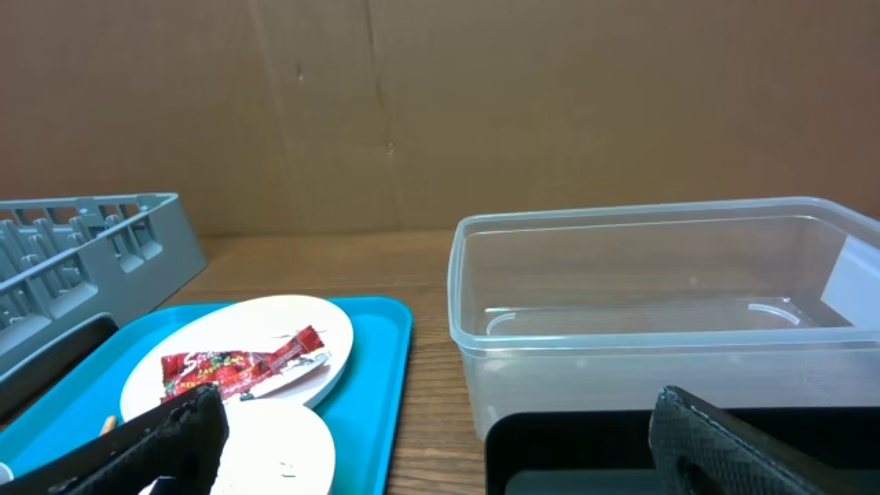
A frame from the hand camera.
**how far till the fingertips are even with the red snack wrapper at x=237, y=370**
Estimated 0.213 m.

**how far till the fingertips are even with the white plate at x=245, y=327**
Estimated 0.286 m.

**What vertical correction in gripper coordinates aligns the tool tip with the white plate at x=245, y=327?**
The up/down offset of the white plate at x=245, y=327 from the tool axis, in the tool frame, is 0.181 m down.

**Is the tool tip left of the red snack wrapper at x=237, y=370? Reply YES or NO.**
NO

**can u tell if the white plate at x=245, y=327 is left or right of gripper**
Left, as far as I can tell.

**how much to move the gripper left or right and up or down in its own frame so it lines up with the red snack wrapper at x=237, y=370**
It's 0.163 m to the left and 0.171 m down in the gripper's frame.

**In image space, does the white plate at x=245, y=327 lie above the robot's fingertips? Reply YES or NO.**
YES.

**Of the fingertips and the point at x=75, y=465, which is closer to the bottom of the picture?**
The point at x=75, y=465 is nearer the bottom of the picture than the fingertips.

